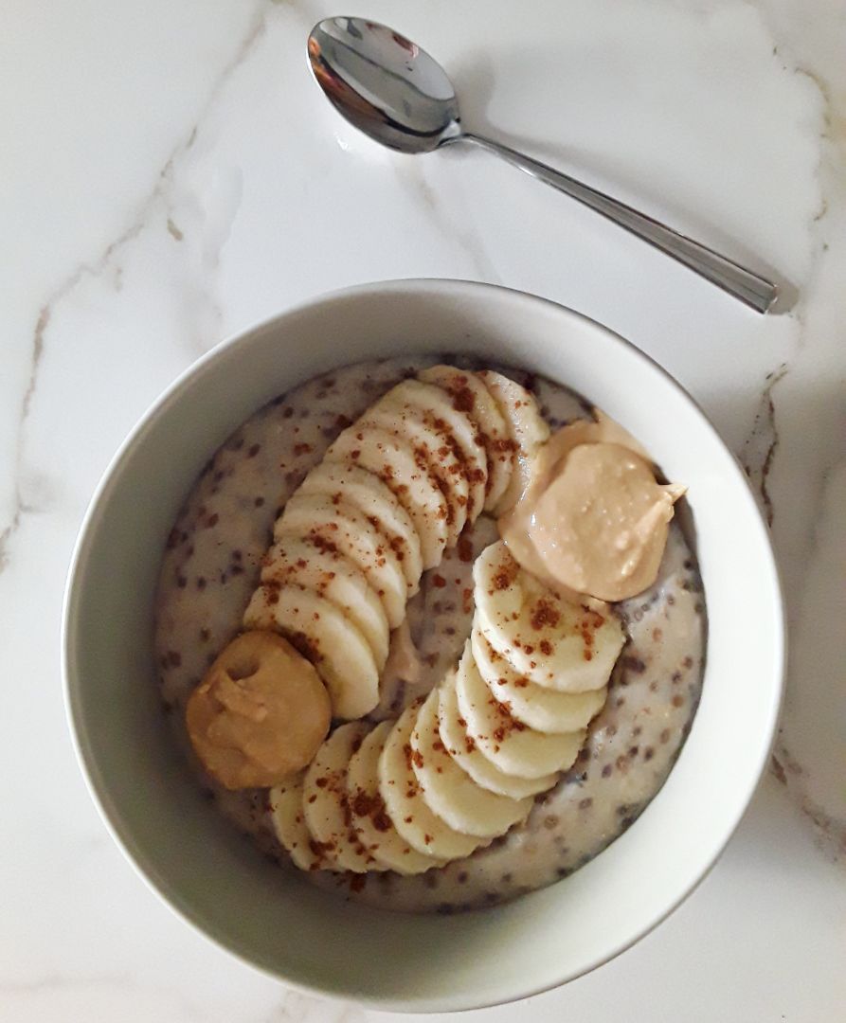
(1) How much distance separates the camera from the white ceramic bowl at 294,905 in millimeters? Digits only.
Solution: 351
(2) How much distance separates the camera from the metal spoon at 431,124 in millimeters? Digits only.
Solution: 361
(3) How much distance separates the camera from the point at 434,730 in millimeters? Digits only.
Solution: 355
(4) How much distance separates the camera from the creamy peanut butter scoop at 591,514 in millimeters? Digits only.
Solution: 351
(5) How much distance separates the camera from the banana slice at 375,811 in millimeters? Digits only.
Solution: 354
